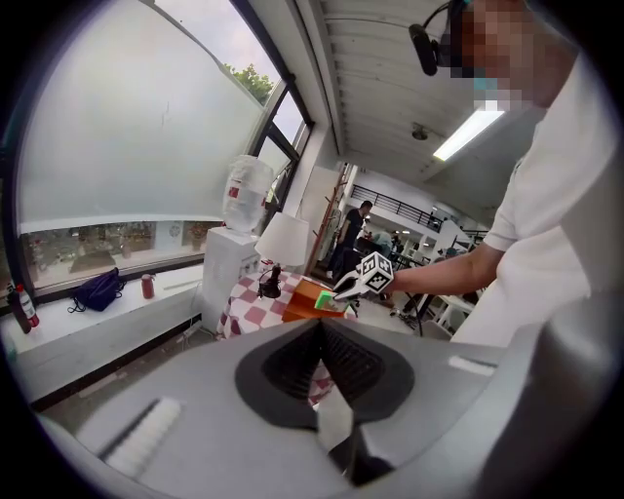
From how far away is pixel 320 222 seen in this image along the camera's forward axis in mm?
2077

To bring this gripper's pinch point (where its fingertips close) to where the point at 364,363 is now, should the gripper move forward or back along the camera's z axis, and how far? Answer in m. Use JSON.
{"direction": "back", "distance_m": 0.050}

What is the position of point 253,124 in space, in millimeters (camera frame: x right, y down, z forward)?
(-599, -1238, 1136)

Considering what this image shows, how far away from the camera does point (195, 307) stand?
0.931 metres

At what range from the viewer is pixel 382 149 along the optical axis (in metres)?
2.467

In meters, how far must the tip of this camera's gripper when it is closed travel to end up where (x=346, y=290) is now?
0.359

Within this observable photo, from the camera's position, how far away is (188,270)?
100.4 centimetres

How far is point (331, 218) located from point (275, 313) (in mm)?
2464

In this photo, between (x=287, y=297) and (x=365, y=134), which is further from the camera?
(x=365, y=134)

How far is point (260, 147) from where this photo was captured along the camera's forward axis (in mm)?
1283

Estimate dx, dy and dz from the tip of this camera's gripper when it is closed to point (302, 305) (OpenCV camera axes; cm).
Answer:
(-5.6, 19.9, 51.8)

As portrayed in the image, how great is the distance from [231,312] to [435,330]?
1.206 metres

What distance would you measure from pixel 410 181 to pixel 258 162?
131.94 inches

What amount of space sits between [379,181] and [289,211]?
3484 mm

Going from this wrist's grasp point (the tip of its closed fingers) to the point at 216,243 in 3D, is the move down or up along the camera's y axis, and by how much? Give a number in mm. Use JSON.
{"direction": "up", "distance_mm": 88}

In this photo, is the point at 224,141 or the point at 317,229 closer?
the point at 224,141

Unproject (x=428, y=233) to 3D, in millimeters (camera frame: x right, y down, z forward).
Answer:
(3459, -466, 3759)

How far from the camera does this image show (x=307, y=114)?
177.5 cm

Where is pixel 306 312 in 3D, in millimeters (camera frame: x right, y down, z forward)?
(-30, 277, 610)

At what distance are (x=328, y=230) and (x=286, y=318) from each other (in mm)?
2449

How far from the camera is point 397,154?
2401 mm

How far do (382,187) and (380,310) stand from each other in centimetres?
360.3

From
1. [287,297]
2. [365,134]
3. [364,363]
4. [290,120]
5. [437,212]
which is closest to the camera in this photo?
[364,363]

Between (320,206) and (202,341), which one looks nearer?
(202,341)

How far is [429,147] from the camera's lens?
1.745 m

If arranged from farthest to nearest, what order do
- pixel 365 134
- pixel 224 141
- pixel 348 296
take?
pixel 365 134 → pixel 224 141 → pixel 348 296

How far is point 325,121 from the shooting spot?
1.843 meters
